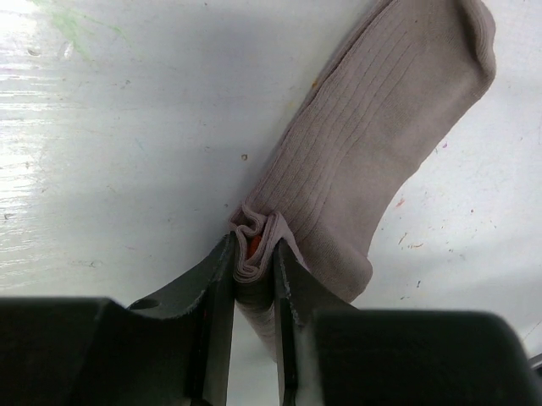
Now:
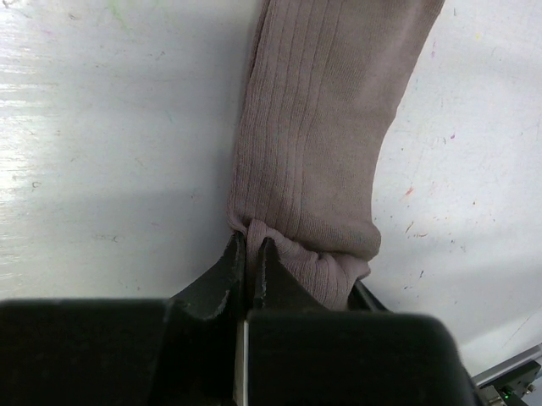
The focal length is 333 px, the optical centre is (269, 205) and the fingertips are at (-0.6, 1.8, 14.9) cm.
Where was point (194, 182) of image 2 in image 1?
[169, 206]
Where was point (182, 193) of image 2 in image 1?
[159, 218]
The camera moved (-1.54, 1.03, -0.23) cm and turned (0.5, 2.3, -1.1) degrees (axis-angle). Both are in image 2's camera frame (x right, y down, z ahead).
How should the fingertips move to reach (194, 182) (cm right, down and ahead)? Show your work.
Match in image 1: (169, 206)
Lens distortion: small
With the camera's turn undone = (169, 206) rotated by (-0.5, -2.3, 1.1) degrees = (154, 207)
Disparity in x = 154 - 194 = -40 px
Pixels from centre = 154 - 269 = -115 px
Depth = (focal length · move right - pixels from centre · move ahead) / disparity = (333 · (-1.54) - (-115) · (-0.23)) / (-40) = (-512.82 - 26.45) / (-40) = -539.27 / (-40) = 13.5 cm
Right of the camera = (x - centre x) · depth / focal length = (194 - 269) · 13.5 / 333 = -3.0 cm
Down from the camera = (y - centre y) · depth / focal length = (182 - 205) · 13.5 / 333 = -0.9 cm
From the fingertips = (right, down, depth) - fingertips = (-3.0, -0.9, 13.5) - (-0.6, 1.8, 14.9) = (-2.4, -2.7, -1.4) cm
Between the fingers? no
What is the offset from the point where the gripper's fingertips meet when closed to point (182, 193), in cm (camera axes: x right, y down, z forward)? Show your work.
Match in image 1: (159, 218)
Lens distortion: small
With the camera's turn undone = (159, 218) rotated by (-0.5, -2.3, 1.1) degrees = (144, 219)
Disparity in x = 144 - 182 = -38 px
Pixels from centre = 144 - 269 = -125 px
Depth = (focal length · move right - pixels from centre · move ahead) / disparity = (333 · (-1.54) - (-125) · (-0.23)) / (-38) = (-512.82 - 28.75) / (-38) = -541.57 / (-38) = 14.3 cm
Right of the camera = (x - centre x) · depth / focal length = (182 - 269) · 14.3 / 333 = -3.7 cm
Down from the camera = (y - centre y) · depth / focal length = (193 - 205) · 14.3 / 333 = -0.5 cm
From the fingertips = (right, down, depth) - fingertips = (-3.7, -0.5, 14.3) - (-0.6, 1.8, 14.9) = (-3.1, -2.3, -0.6) cm
Between the fingers? no
